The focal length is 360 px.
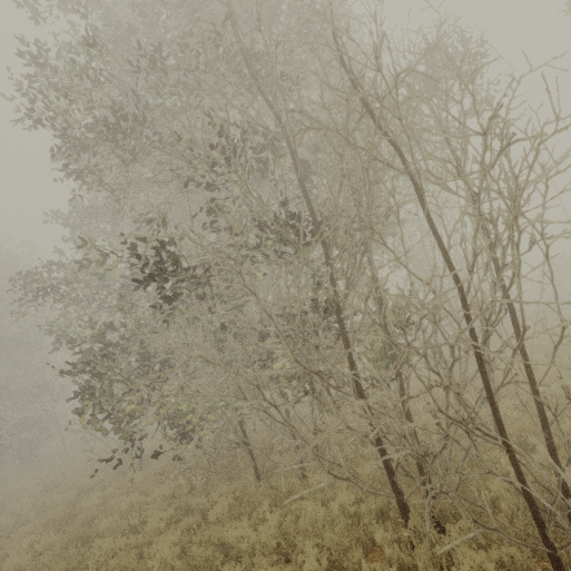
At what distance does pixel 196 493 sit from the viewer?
984cm

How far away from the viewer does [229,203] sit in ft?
21.7

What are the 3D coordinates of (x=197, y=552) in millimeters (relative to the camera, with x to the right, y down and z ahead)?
(-1408, 4360, 5993)

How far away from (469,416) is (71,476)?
62.5ft

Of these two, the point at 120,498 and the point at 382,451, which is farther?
the point at 120,498

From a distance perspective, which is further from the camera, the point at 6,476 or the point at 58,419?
the point at 58,419

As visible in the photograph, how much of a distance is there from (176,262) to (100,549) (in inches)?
294

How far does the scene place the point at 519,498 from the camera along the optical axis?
16.5ft

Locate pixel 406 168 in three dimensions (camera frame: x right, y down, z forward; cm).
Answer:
(156, -150, 443)

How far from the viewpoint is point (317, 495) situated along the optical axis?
7.28m

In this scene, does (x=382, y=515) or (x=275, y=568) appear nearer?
(x=275, y=568)

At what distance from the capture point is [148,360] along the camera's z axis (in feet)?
31.9

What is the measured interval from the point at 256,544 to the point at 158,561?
5.98 feet

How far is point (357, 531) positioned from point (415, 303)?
3.83 m

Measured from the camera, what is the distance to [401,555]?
476 centimetres

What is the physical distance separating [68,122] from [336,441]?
9.41 metres

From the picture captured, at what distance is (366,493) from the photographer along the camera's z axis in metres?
6.46

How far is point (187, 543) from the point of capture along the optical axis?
7166mm

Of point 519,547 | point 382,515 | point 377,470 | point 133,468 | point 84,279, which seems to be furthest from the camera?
point 84,279

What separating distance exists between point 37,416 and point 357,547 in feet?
85.6

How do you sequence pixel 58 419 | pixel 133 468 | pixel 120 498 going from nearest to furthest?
pixel 133 468 < pixel 120 498 < pixel 58 419

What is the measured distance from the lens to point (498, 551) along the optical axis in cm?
412
